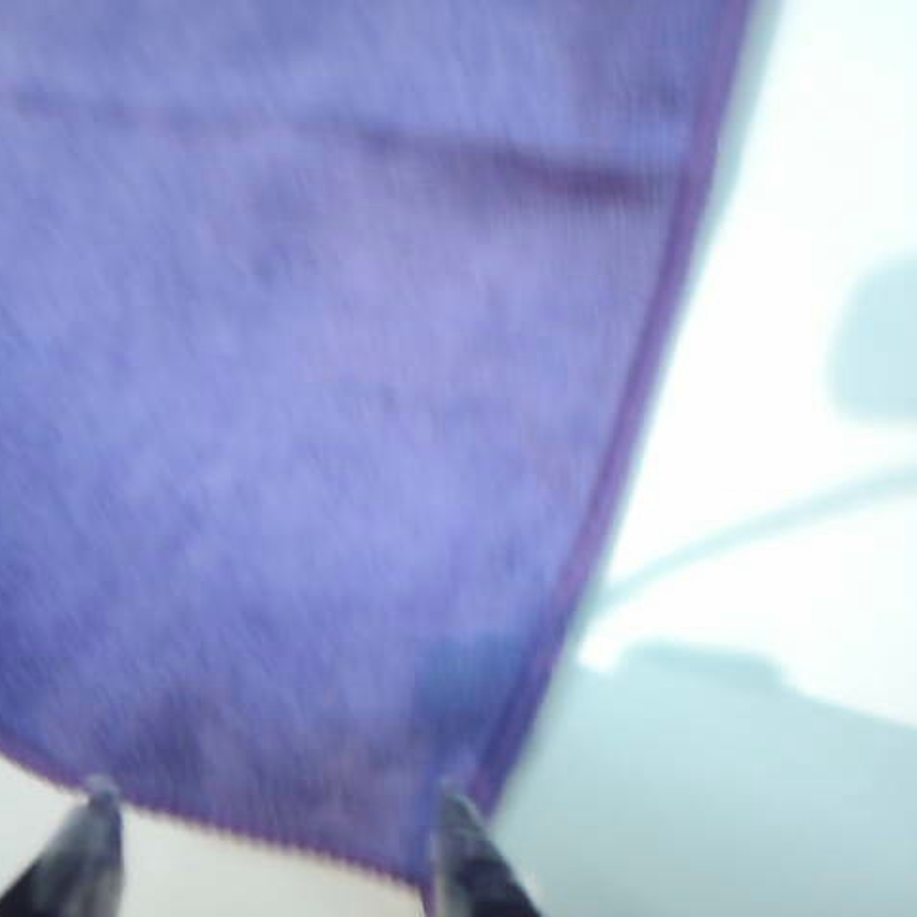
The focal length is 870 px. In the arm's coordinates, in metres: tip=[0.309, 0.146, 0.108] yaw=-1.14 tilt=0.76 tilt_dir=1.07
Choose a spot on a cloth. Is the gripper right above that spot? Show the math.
Cloth: pixel (203, 344)
Spot straight below the gripper: (522, 672)
Error right in the image ≈ -0.076 m
Error up in the image ≈ 0.066 m
Image right, in the arm's axes = (cos(yaw), sin(yaw)) = (cos(-1.14), sin(-1.14)) = (0.418, -0.909)
Image up, in the arm's axes = (-sin(yaw), cos(yaw)) = (0.909, 0.418)
Move = error right × image right + error up × image up = -0.076 × (0.418, -0.909) + 0.066 × (0.909, 0.418) = (0.028, 0.097) m
New position = tip + move = (0.309, 0.146) + (0.028, 0.097) = (0.337, 0.243) m
Distance to move = √(0.028² + 0.097²) = 0.101 m
Lined up (within 0.02 m)? 0.101 ≥ 0.02, so no
